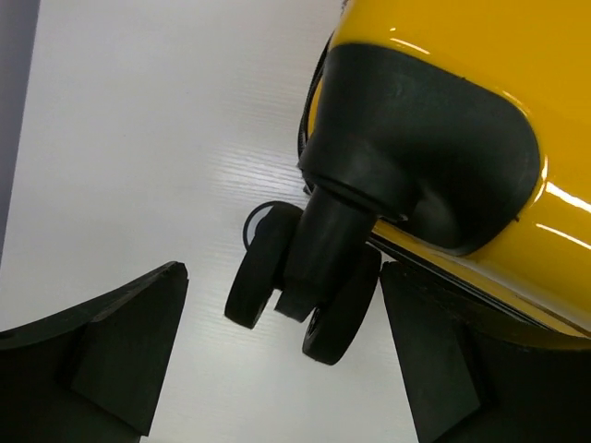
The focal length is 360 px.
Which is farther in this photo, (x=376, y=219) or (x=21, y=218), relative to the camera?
(x=21, y=218)

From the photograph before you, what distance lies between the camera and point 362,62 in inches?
4.18

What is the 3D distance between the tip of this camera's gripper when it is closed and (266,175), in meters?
0.194

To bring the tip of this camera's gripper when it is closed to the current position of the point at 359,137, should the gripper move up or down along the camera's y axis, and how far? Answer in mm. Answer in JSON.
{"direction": "up", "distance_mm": 43}

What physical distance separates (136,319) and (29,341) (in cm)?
3.7

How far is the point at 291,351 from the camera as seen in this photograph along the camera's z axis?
13.26 inches

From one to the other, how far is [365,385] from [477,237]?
0.865 feet

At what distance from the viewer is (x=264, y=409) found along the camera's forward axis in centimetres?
34.0

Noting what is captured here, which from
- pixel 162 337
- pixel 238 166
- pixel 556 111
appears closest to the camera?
pixel 556 111

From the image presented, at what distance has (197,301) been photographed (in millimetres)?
341

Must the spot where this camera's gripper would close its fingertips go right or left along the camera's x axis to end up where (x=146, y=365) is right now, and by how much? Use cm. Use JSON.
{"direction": "left", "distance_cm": 4.1}

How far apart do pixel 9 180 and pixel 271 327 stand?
0.293 meters

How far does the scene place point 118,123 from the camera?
34.0 centimetres

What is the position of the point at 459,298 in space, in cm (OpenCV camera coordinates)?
(4.4, 2.0, 9.9)

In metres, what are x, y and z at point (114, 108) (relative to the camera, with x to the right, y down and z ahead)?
(-0.174, -0.112, 0.339)

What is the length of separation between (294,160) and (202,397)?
241mm

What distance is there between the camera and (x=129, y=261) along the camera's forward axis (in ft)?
1.126

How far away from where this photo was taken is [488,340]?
6.8 centimetres

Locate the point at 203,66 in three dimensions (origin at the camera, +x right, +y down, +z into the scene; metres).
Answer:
(-0.087, -0.148, 0.332)

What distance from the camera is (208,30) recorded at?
33.1 cm

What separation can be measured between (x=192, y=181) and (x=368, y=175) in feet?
0.848

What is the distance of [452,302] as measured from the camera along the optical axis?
9.6cm

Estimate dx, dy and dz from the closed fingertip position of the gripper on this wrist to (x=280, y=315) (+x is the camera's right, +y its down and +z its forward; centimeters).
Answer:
(-1.1, 6.6, 18.6)

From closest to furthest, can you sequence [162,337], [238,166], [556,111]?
[556,111] → [162,337] → [238,166]

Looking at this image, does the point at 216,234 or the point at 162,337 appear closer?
the point at 162,337

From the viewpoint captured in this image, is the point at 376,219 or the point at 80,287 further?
the point at 80,287

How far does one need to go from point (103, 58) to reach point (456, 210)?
359mm
